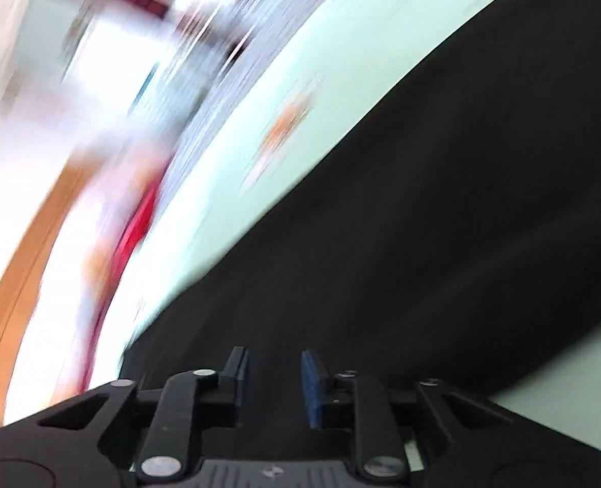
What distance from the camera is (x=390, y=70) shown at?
1.140 feet

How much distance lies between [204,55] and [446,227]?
2.491 meters

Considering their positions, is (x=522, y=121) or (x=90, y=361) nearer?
(x=522, y=121)

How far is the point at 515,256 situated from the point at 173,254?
699 millimetres

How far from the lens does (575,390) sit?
10.9 cm

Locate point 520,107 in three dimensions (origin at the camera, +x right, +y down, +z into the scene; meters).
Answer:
(0.118, -0.074, 0.168)

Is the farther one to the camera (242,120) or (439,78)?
(242,120)

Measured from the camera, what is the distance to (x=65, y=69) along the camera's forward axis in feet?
6.986

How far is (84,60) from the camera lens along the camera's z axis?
2.111 meters

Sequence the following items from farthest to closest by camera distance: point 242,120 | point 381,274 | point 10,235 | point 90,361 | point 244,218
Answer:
point 10,235 → point 90,361 → point 242,120 → point 244,218 → point 381,274

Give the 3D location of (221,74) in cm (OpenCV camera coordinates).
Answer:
(-51.3, -113.9, 232.2)

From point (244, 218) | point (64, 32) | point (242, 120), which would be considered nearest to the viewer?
point (244, 218)

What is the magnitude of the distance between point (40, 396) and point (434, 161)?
108.1cm

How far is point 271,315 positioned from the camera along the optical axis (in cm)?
29.4

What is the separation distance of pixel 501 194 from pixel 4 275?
171.2 centimetres

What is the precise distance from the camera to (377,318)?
0.673 ft

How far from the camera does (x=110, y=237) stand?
1.231 m

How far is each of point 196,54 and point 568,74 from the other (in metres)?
2.508

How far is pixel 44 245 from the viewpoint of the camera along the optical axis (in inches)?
56.29

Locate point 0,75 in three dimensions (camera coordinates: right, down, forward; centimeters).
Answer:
(-212.5, -127.5, 189.4)

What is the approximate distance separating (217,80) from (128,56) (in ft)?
2.132

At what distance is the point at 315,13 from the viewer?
0.719 metres

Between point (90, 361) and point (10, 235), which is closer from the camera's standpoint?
point (90, 361)
